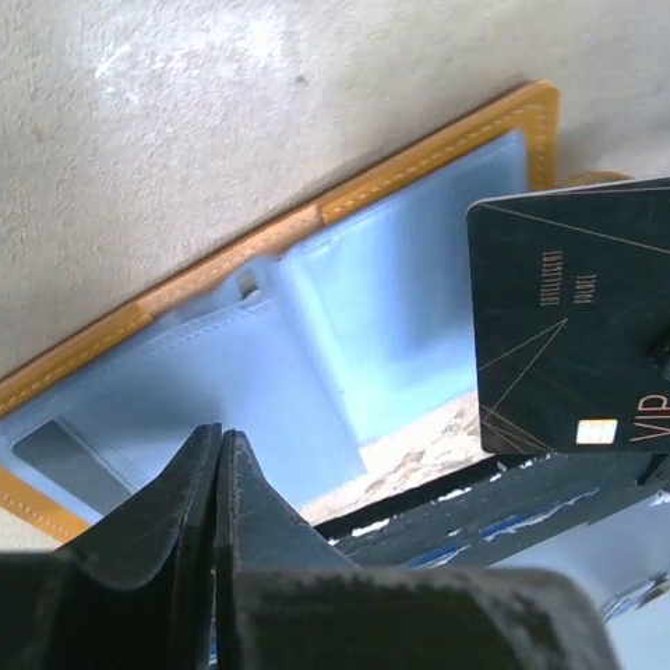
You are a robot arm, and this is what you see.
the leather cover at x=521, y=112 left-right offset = Right: 6.6 centimetres
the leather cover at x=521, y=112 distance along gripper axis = 4.3 centimetres
